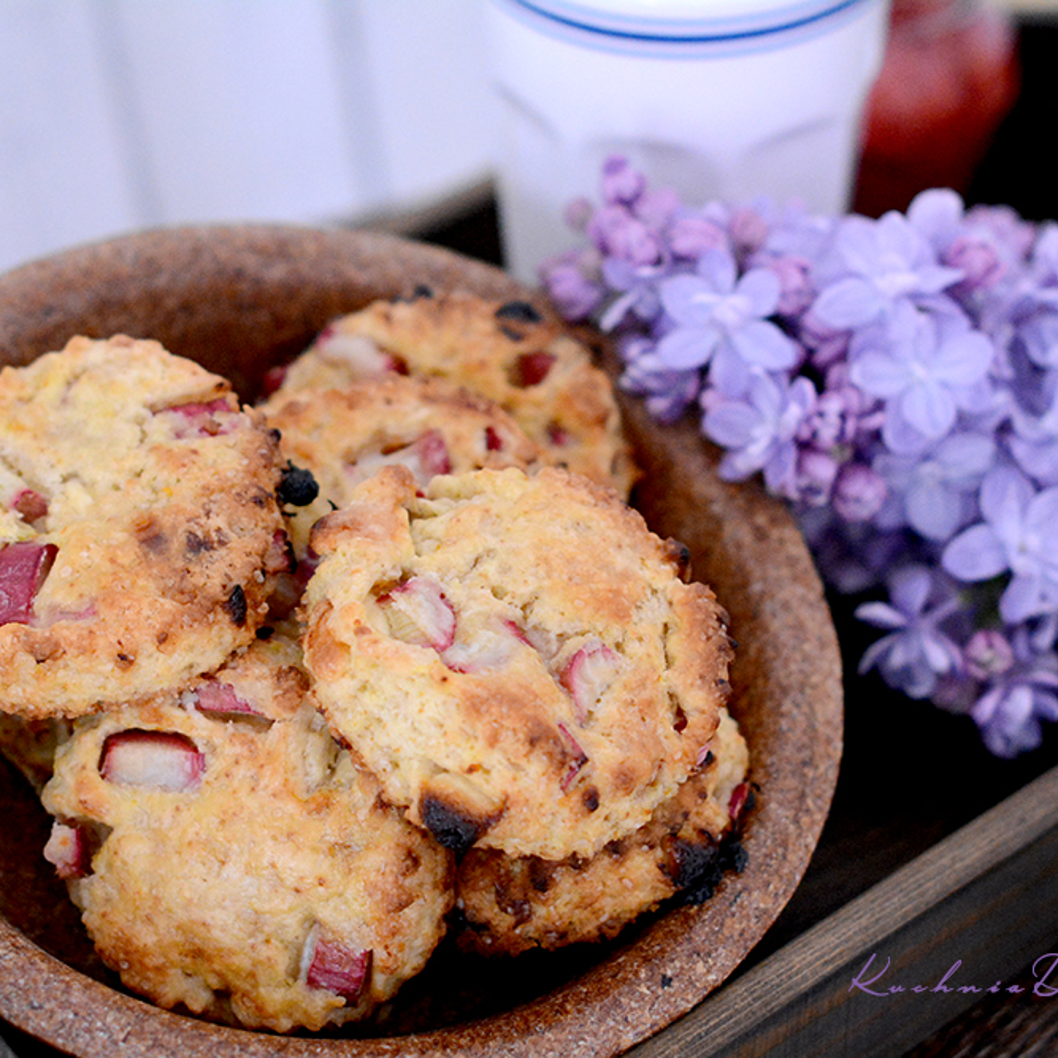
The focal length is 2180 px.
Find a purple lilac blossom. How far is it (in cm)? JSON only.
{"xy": [724, 322], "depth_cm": 37.1}
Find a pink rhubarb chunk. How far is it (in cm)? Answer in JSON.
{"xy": [151, 760], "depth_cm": 31.5}
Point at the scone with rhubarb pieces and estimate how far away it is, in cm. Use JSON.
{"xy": [513, 655], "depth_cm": 31.0}
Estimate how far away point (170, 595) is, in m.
0.31
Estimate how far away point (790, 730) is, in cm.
34.4
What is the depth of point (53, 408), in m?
0.34
